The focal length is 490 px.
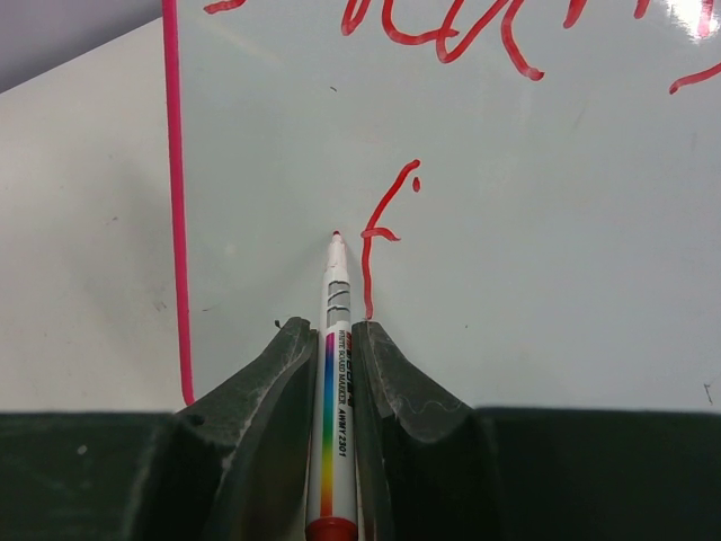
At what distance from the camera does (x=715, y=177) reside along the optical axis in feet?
0.584

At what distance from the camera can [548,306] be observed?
0.204 meters

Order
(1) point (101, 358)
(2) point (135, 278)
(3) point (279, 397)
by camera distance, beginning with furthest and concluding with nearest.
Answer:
1. (2) point (135, 278)
2. (1) point (101, 358)
3. (3) point (279, 397)

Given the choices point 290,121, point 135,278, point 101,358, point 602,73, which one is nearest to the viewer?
point 602,73

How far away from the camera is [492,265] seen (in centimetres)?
20.1

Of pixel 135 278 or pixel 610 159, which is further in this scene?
pixel 135 278

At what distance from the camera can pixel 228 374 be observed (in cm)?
23.9

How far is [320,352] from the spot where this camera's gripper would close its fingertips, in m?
0.015

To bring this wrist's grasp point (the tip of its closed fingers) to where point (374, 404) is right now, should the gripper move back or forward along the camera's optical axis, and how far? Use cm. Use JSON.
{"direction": "back", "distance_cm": 6.7}

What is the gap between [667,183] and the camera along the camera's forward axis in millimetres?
181

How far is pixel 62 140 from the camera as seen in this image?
38.8cm

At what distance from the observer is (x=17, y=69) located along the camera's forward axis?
0.432 m

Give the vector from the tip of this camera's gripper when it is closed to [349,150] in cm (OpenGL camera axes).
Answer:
(0.4, 6.5, -4.4)

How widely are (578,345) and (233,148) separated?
166 mm

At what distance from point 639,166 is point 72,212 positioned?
357 millimetres

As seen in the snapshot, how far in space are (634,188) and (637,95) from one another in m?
0.033

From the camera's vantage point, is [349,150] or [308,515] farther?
[349,150]

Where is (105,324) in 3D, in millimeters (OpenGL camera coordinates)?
(-164, -34, -306)

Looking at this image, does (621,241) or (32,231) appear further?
(32,231)

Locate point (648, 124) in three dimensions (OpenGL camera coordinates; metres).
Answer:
(0.102, 0.052, -0.175)

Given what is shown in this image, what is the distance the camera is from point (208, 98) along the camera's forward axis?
0.195 m

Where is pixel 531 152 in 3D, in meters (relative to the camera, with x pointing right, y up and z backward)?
(0.063, 0.044, -0.184)

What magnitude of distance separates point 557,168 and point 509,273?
4.5 cm

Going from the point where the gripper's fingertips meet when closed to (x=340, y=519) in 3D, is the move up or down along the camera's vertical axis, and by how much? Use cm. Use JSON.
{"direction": "down", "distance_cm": 2.8}

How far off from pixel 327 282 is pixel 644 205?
12.2cm

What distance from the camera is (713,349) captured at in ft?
0.659
